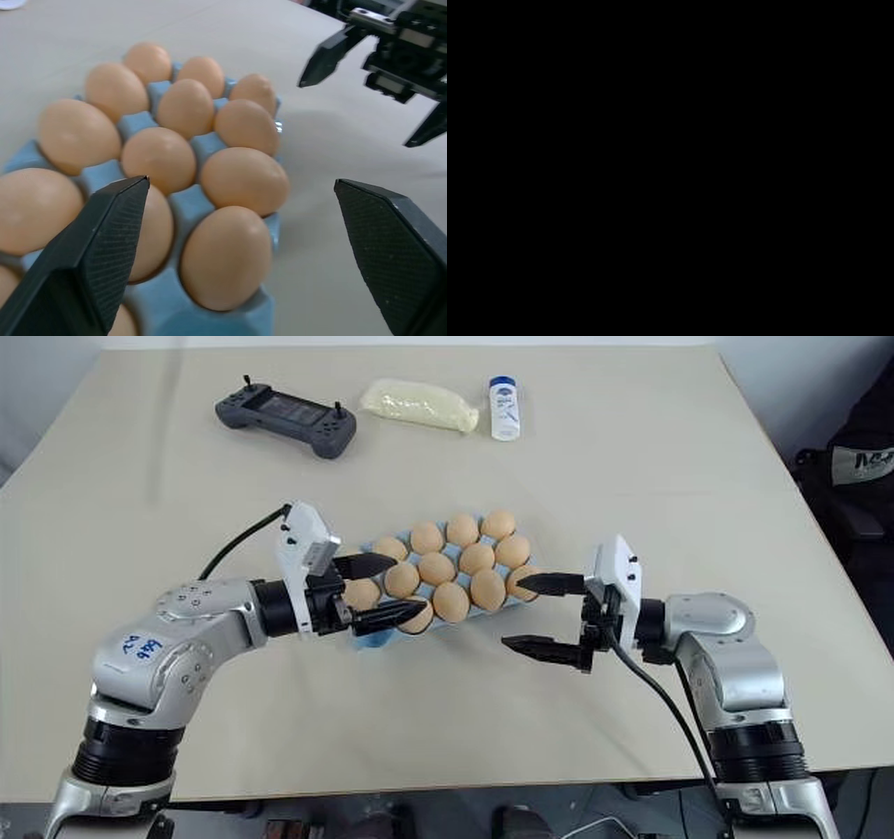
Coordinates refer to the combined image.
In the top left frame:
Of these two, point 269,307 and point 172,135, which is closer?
point 269,307

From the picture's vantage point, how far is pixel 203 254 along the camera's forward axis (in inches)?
4.66

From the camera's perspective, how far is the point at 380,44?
20.1 cm

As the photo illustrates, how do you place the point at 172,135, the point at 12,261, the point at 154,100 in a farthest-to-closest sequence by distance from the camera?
the point at 154,100 > the point at 172,135 > the point at 12,261

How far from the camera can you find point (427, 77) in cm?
19.3

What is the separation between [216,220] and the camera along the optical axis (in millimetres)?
126

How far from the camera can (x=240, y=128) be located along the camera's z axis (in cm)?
17.5

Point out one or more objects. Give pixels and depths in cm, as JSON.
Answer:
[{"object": "eggs", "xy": [243, 180], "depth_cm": 14.3}]

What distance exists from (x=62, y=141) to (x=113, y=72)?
0.062 meters

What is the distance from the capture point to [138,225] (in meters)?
0.093

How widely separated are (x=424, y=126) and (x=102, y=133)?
0.186 metres

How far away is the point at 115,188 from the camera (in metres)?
0.080

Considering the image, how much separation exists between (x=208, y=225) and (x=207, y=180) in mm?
29

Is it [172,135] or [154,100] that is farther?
[154,100]

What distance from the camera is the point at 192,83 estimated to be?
0.610 feet

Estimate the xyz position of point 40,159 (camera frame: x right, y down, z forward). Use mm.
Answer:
(-98, -5, 146)

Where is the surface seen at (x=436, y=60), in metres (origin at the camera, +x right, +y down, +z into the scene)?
(0.145, -0.074, 0.185)

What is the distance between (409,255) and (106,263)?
71 mm
